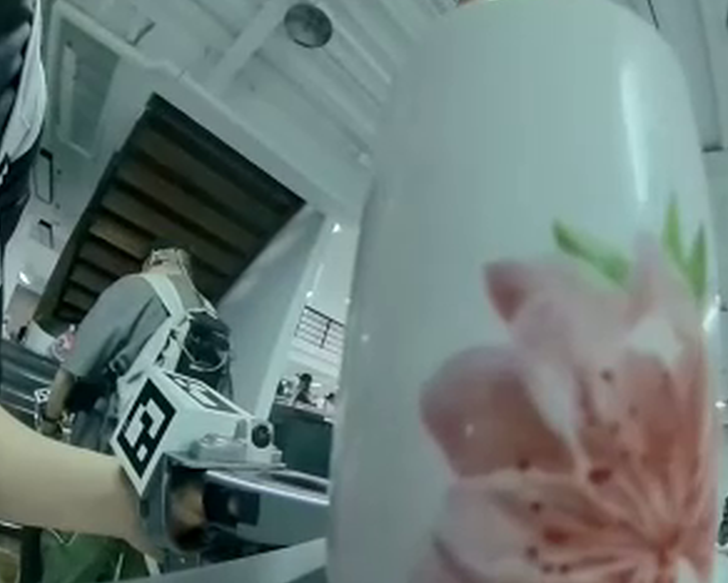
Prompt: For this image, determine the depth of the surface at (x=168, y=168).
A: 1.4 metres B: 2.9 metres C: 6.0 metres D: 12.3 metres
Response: B: 2.9 metres

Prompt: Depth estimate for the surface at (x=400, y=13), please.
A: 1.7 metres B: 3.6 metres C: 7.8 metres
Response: A: 1.7 metres

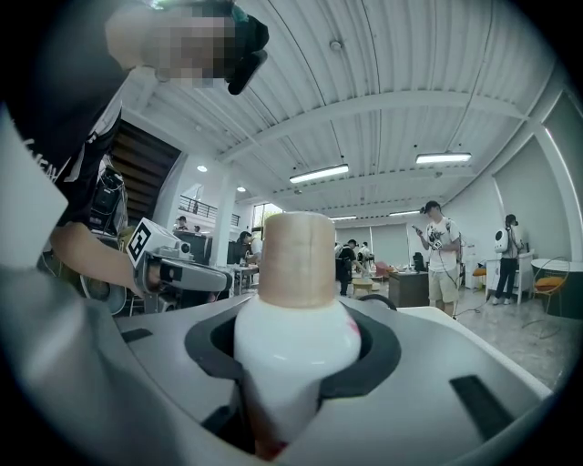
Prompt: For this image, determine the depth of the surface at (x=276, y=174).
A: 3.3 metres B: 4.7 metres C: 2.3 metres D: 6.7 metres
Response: A: 3.3 metres

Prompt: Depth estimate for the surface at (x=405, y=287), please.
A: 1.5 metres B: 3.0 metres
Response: A: 1.5 metres

